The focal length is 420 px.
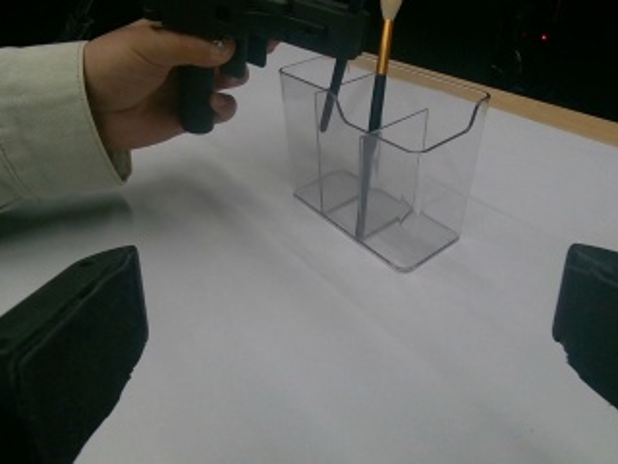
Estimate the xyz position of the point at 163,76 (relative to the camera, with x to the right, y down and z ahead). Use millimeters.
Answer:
(-95, -102, 274)

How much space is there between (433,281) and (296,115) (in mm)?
143

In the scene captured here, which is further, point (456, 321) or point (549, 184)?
point (549, 184)

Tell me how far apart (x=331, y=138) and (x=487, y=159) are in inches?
7.16

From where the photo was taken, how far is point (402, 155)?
221 mm

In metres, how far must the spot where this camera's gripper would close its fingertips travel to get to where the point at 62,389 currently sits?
0.070

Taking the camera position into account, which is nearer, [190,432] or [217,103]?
[190,432]

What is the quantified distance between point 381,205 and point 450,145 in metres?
0.053

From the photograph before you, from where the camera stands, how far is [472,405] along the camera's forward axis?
7.81 inches

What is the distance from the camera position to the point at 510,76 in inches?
68.58

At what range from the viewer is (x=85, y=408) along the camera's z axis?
67mm

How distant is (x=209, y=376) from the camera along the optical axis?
21.9 centimetres

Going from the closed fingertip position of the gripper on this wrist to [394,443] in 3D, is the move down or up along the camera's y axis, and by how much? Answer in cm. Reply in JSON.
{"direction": "down", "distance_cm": 8.8}

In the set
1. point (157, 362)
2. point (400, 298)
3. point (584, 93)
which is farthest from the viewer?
point (584, 93)

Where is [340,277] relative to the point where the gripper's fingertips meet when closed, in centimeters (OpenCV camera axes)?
(1.1, 2.3, 15.7)

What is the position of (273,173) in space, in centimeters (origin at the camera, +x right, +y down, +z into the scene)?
(-3.2, -5.3, 37.7)

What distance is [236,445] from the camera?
7.49 inches

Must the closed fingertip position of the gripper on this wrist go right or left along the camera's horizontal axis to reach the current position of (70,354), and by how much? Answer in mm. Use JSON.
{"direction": "left", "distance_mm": 45}

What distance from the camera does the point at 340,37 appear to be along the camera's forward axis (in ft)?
0.752

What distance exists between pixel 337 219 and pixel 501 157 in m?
0.178

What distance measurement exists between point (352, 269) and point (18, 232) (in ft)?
0.861

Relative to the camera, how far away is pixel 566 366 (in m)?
0.211

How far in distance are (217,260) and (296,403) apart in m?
0.121

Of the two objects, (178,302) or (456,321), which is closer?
(456,321)

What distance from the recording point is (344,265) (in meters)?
0.278

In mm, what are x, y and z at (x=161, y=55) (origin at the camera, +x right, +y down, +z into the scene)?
(-90, -108, 256)

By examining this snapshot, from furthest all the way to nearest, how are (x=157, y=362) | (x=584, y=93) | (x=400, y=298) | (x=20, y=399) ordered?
1. (x=584, y=93)
2. (x=400, y=298)
3. (x=157, y=362)
4. (x=20, y=399)
